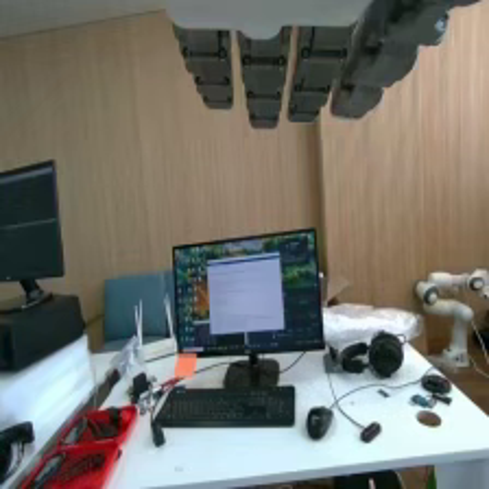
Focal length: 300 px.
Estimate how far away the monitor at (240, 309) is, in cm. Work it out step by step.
Physical size ≈ 53.1 cm
Edge pixels: (177, 314), (319, 304)
Apparent size = √((319 - 177)² + (314 - 304)²) = 142 px
Distance from the camera = focal length · physical size / apparent size = 300 · 53.1 / 142 = 112.2 cm
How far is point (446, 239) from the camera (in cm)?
257.4
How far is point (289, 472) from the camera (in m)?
0.726
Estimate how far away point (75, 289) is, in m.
2.697
